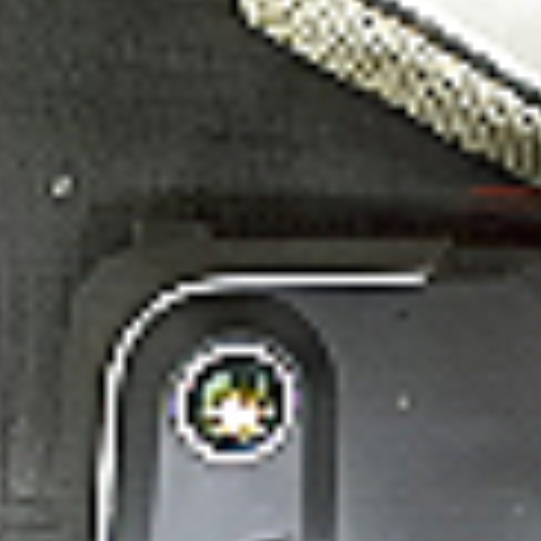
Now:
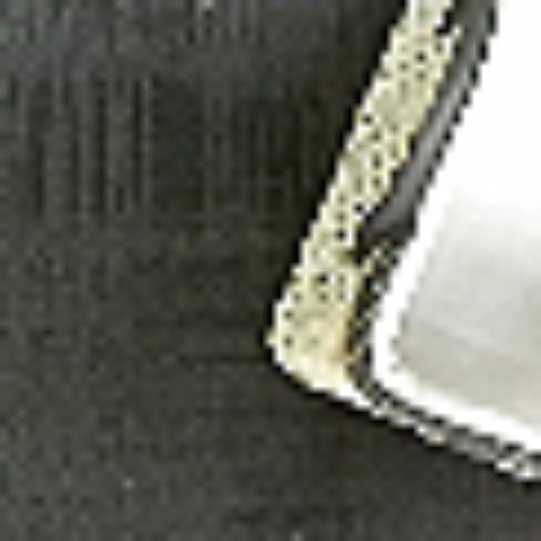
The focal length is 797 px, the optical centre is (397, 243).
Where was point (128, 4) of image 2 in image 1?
out of view
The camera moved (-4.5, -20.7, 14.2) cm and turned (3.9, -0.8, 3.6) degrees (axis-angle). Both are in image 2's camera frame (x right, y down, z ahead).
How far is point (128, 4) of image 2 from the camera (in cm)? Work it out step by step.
Match in image 1: out of view, so can't triangulate
Estimated depth ≈ 50.2 cm
